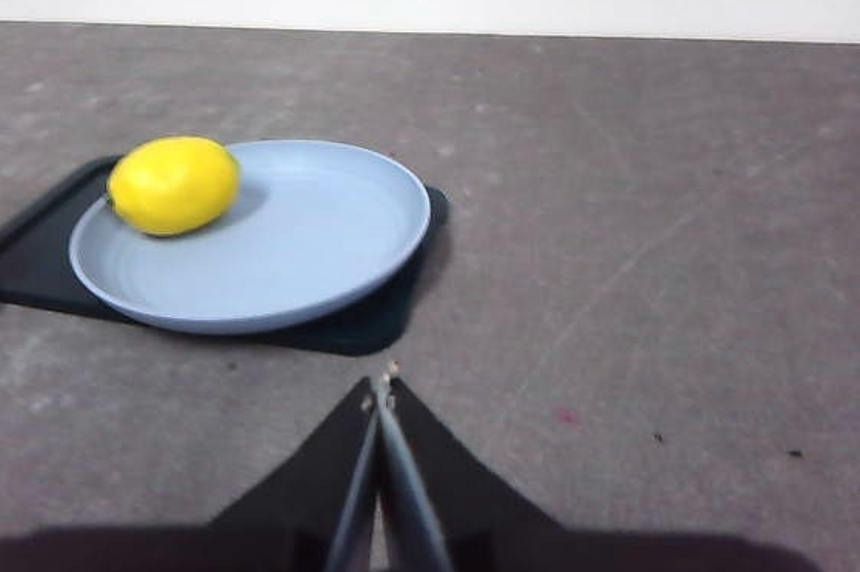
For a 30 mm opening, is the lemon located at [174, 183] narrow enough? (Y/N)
N

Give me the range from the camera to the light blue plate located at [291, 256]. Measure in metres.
0.400 m

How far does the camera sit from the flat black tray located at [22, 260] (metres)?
0.417 m

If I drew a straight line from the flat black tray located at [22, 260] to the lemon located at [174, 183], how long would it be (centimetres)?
11.1 cm

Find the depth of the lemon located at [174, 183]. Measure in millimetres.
391 mm

